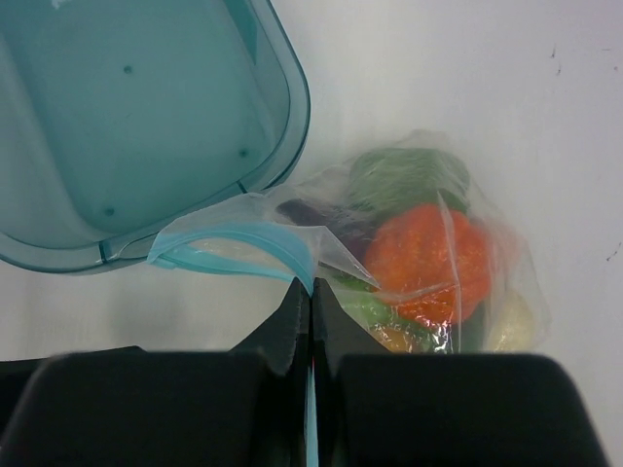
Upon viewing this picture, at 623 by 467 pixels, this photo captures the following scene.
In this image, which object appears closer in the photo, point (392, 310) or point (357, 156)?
point (392, 310)

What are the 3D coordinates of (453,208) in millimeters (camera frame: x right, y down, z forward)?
(116, -25, 321)

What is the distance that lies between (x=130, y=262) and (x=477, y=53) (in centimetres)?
37.1

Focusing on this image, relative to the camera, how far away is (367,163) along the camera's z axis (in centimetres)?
34.8

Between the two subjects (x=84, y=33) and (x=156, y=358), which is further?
(x=84, y=33)

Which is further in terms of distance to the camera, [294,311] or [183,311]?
[183,311]

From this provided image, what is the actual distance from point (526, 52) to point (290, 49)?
10.19 inches

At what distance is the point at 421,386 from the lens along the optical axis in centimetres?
3.2

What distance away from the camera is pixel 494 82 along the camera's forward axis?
37.4 cm

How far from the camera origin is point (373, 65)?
369 millimetres

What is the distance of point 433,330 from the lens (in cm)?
26.8

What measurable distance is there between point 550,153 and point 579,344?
181 millimetres

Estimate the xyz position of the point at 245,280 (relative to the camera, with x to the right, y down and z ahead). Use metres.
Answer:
(-0.060, 0.037, 0.332)

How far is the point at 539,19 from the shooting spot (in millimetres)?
388

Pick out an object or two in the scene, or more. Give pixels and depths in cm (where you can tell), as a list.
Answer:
- tub (127, 126): 34.5 cm
- bag (438, 243): 28.7 cm
- zip strip (236, 235)

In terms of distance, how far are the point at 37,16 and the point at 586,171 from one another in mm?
544

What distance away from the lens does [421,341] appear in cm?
26.7

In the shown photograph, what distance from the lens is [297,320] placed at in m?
0.10
